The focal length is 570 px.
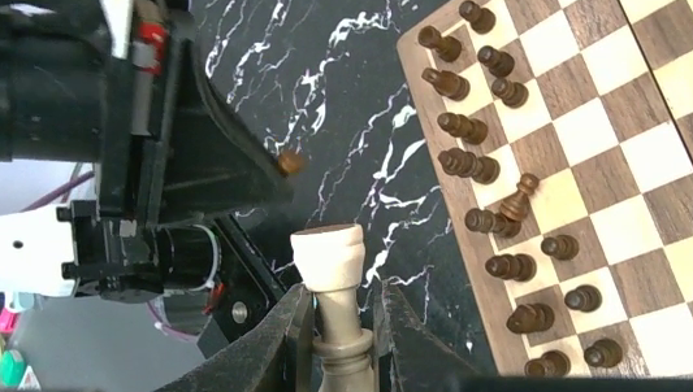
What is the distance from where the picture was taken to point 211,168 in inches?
10.97

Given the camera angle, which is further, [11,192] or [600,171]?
[11,192]

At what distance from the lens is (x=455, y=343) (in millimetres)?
386

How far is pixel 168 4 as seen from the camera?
0.778ft

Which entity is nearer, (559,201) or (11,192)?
(559,201)

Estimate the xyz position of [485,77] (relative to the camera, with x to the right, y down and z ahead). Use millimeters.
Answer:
(91, -77, 368)

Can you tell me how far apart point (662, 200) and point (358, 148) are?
239 mm

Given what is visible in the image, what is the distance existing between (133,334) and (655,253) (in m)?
0.565

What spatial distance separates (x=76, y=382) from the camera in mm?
734

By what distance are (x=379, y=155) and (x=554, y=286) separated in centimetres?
18.1

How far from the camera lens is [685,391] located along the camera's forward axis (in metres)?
0.033

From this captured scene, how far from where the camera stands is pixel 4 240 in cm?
42.7

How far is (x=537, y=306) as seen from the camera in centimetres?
30.8

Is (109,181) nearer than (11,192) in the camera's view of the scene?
Yes

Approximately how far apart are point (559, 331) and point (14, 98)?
0.291m

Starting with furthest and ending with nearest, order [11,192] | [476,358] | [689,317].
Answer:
[11,192], [476,358], [689,317]

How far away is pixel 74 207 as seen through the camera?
45.7cm

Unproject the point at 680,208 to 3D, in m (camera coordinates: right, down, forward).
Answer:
(0.174, 0.006, 0.283)

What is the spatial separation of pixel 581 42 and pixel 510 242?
0.125 meters

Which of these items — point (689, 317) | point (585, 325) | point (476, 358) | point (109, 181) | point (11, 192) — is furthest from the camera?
point (11, 192)

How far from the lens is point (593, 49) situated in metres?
0.323

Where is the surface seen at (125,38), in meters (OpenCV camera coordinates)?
(-0.080, -0.057, 0.212)

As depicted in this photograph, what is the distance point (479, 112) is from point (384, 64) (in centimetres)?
11.7
